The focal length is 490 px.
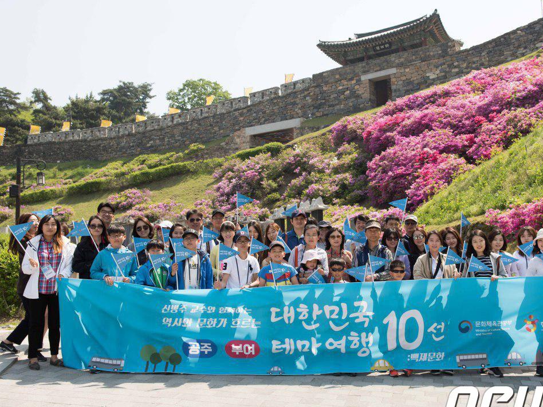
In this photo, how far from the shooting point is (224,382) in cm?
512

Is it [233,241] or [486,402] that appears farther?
[233,241]

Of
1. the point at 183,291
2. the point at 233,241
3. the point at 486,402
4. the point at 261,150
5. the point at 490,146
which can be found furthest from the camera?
the point at 261,150

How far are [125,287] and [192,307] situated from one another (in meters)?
0.87

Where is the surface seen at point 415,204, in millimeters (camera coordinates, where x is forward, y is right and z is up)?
(13476, 4023, -30)

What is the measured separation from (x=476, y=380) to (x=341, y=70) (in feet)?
79.0

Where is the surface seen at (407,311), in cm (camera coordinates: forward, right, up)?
(520, 146, -116)

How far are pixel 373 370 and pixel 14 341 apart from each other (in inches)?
182

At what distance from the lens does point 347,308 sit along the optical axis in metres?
5.33

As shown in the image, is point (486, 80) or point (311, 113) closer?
point (486, 80)

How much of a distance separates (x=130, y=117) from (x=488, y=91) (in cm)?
4686

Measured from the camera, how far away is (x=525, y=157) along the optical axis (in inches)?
421

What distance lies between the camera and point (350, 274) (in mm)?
5782

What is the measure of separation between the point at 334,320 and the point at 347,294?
0.32 metres

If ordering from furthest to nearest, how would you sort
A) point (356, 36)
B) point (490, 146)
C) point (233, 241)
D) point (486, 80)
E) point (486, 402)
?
point (356, 36) → point (486, 80) → point (490, 146) → point (233, 241) → point (486, 402)

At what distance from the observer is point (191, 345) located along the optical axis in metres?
5.57

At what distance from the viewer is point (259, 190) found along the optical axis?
2188 cm

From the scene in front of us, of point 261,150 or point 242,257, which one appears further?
point 261,150

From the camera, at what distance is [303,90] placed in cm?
2852

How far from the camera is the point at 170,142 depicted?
1389 inches

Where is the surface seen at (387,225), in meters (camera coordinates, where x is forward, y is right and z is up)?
(6.81, 1.63, -0.30)

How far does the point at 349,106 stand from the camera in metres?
26.3

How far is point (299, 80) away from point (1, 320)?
22.7 meters
